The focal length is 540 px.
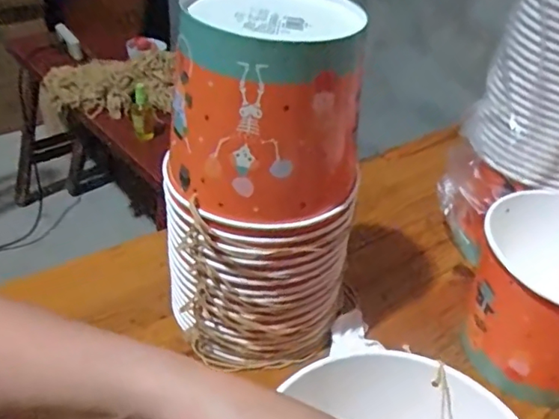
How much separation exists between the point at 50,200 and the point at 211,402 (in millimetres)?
1680

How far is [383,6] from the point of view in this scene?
1.047 metres

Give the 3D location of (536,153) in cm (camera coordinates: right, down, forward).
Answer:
(24.1, -5.2, 49.8)

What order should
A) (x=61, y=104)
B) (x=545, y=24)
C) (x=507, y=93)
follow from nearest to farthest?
(x=545, y=24), (x=507, y=93), (x=61, y=104)

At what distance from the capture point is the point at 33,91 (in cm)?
169.5

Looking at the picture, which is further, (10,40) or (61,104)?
(10,40)

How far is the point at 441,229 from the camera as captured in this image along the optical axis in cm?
66.1

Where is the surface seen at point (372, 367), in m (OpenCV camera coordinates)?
(0.059, 0.100, 0.334)

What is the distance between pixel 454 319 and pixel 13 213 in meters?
1.552

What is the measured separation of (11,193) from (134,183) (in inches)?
15.25

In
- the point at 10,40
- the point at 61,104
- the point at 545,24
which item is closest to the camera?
the point at 545,24

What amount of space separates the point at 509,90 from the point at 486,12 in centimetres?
58.2

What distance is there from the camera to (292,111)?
0.356 m

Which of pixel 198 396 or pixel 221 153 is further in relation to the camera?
pixel 221 153

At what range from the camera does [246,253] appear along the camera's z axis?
412mm

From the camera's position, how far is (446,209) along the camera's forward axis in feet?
2.043

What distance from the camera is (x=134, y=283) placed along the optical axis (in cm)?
55.9

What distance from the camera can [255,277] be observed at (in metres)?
0.425

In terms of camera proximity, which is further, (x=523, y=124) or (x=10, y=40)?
(x=10, y=40)

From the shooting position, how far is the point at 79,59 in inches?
55.83

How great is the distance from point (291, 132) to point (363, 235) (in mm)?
305

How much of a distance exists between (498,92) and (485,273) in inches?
7.08

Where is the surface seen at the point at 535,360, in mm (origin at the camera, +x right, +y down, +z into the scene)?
(213, 126, 437)
